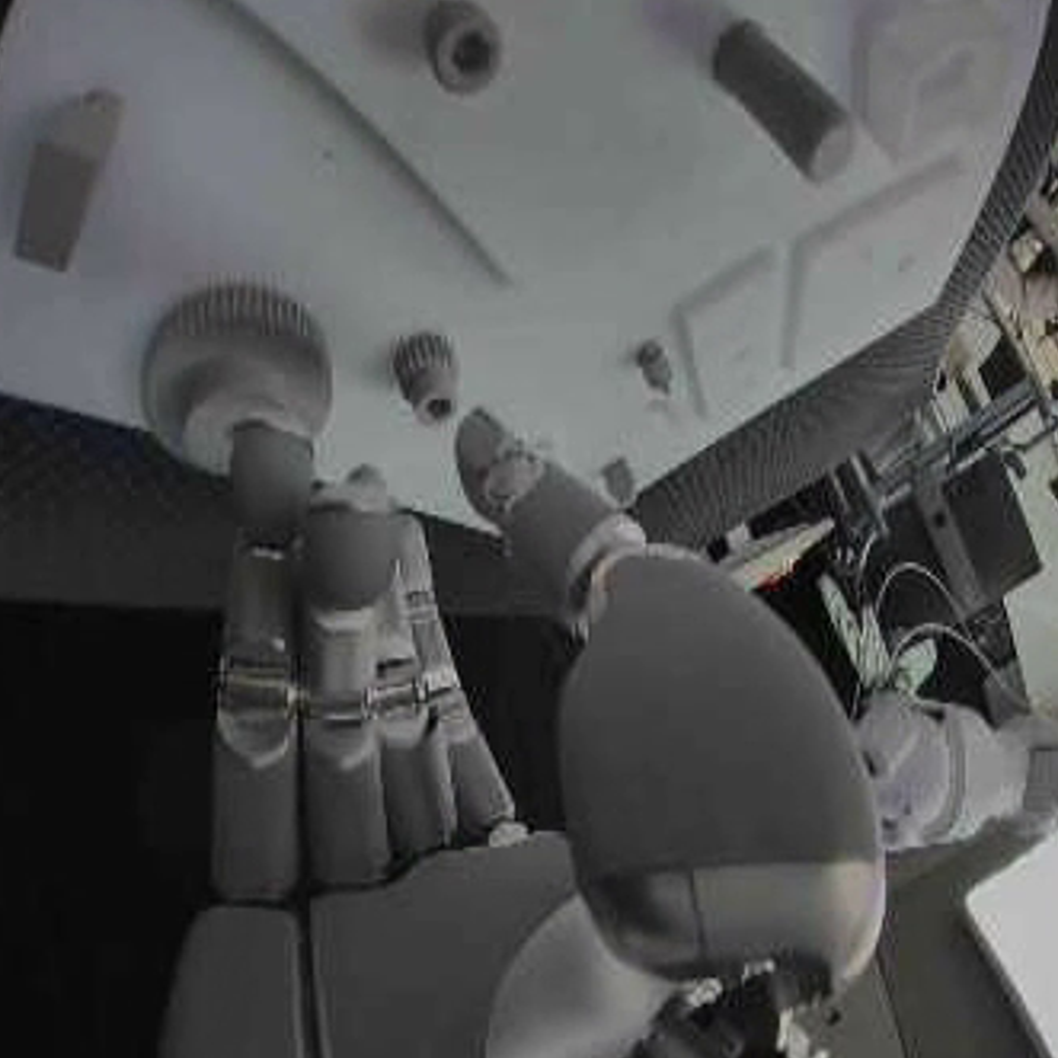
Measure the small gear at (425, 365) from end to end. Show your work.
Actual size ≈ 2.7 cm
Edges: (425, 330), (425, 423)
Size in the image = 423 - 330 = 93 px
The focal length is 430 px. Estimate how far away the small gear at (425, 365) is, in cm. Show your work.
Distance from the camera = focal length × actual size / size in the image = 430 × 2.7 / 93 = 12.5 cm
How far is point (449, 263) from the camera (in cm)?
11.5
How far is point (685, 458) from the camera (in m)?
0.327
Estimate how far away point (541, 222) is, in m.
0.102
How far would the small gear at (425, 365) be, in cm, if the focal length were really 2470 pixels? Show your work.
Distance from the camera = focal length × actual size / size in the image = 2470 × 2.7 / 93 = 71.7 cm
